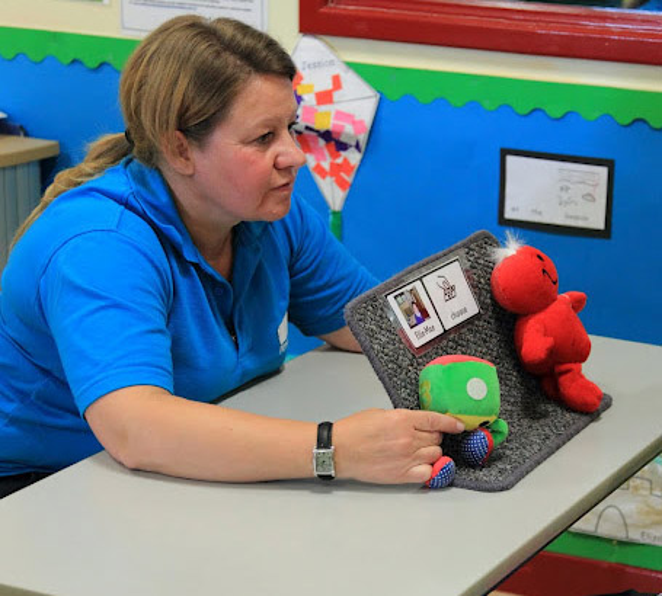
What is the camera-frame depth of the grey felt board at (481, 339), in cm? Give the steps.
Opposite edges: (404, 269), (543, 461)
Physical size across the line of sight ~ 26.6 cm
Size in pixels = sqrt((543 - 404)**2 + (461 - 269)**2) = 237 px
Focal length ~ 1720 px
Depth = focal length * physical size / size in pixels = 1720 * 26.6 / 237 = 193.0 cm
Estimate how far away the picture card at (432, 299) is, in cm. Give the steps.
Opposite edges: (391, 320), (466, 275)
Physical size across the line of sight ~ 9.7 cm
Size in pixels = sqrt((466 - 391)**2 + (320 - 275)**2) = 87 px
Depth = focal length * physical size / size in pixels = 1720 * 9.7 / 87 = 191.8 cm
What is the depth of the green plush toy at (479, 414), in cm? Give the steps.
Opposite edges: (435, 357), (448, 485)
Physical size across the line of sight ~ 13.7 cm
Size in pixels = sqrt((448 - 435)**2 + (485 - 357)**2) = 129 px
Depth = focal length * physical size / size in pixels = 1720 * 13.7 / 129 = 182.7 cm
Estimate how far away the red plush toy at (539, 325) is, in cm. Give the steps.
Opposite edges: (510, 237), (583, 412)
Physical size across the line of sight ~ 21.8 cm
Size in pixels = sqrt((583 - 510)**2 + (412 - 237)**2) = 190 px
Depth = focal length * physical size / size in pixels = 1720 * 21.8 / 190 = 197.3 cm
